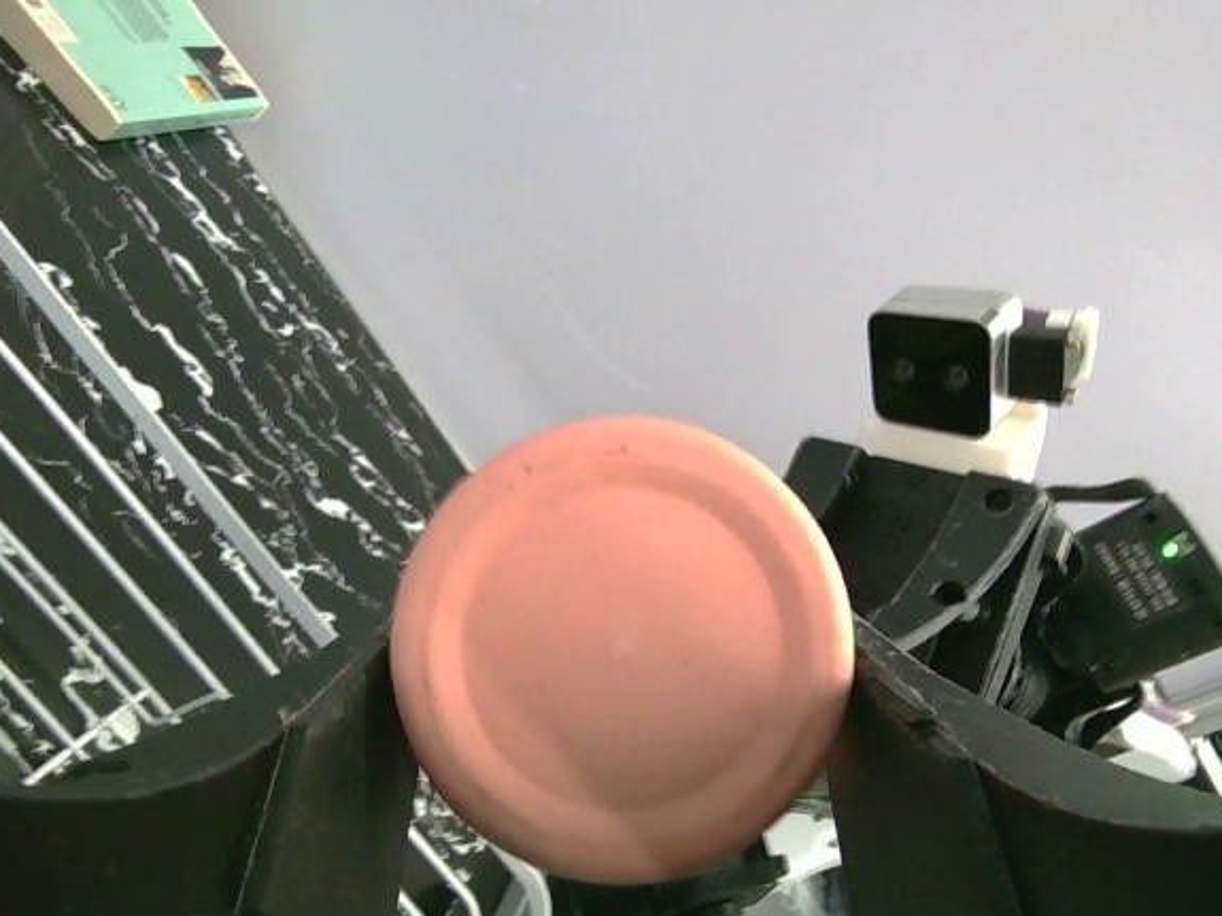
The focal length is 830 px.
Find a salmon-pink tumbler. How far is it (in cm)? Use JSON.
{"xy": [625, 636], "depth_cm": 10.4}
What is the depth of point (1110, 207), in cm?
63.9
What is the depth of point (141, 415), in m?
0.325
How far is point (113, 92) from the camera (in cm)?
54.4
